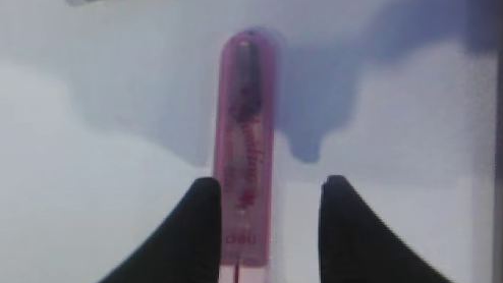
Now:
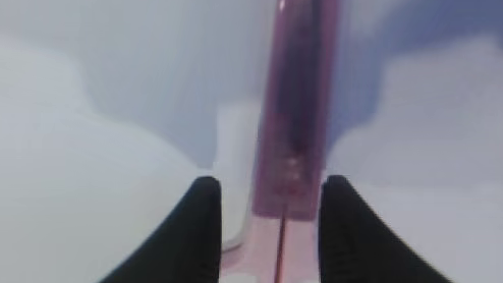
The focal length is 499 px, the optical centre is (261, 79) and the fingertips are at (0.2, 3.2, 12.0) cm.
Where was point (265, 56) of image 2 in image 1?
[213, 113]
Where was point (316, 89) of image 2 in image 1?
[260, 142]
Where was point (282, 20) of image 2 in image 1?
[226, 80]
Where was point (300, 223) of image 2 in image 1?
[252, 270]
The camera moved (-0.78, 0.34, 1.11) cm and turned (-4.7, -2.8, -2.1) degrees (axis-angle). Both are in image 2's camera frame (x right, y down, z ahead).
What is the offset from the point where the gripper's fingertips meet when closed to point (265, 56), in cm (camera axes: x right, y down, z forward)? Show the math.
Match in image 1: (213, 113)
Lens distortion: small
Corrected for the turn = (213, 113) rotated by (4.7, 2.8, 2.1) degrees = (237, 71)
Parallax in x = 237 - 265 = -28 px
Pixels from centre = 237 - 261 = -24 px
Depth = (focal length * move right - pixels from centre * move ahead) / parallax = (499 * (-0.78) - (-24) * 1.11) / (-28) = (-389.22 - (-26.64)) / (-28) = -362.58 / (-28) = 12.9 cm
Right of the camera = (x - centre x) * depth / focal length = (265 - 261) * 12.9 / 499 = 0.1 cm
Down from the camera = (y - centre y) * depth / focal length = (56 - 79) * 12.9 / 499 = -0.6 cm
Offset = (right, down, depth) - fingertips = (0.1, -0.6, 12.9) - (0.2, 3.2, 12.0) = (-0.1, -3.8, 0.9) cm
Between the fingers? no
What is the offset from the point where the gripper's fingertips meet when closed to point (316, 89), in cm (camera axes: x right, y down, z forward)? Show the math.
Match in image 1: (260, 142)
Lens distortion: small
Corrected for the turn = (260, 142) rotated by (4.7, 2.8, 2.1) degrees = (283, 101)
Parallax in x = 283 - 316 = -33 px
Pixels from centre = 283 - 261 = 22 px
Depth = (focal length * move right - pixels from centre * move ahead) / parallax = (499 * (-0.78) - 22 * 1.11) / (-33) = (-389.22 - 24.42) / (-33) = -413.64 / (-33) = 12.5 cm
Right of the camera = (x - centre x) * depth / focal length = (316 - 261) * 12.5 / 499 = 1.4 cm
Down from the camera = (y - centre y) * depth / focal length = (89 - 79) * 12.5 / 499 = 0.3 cm
Offset = (right, down, depth) - fingertips = (1.4, 0.3, 12.5) - (0.2, 3.2, 12.0) = (1.2, -2.9, 0.5) cm
Between the fingers? no
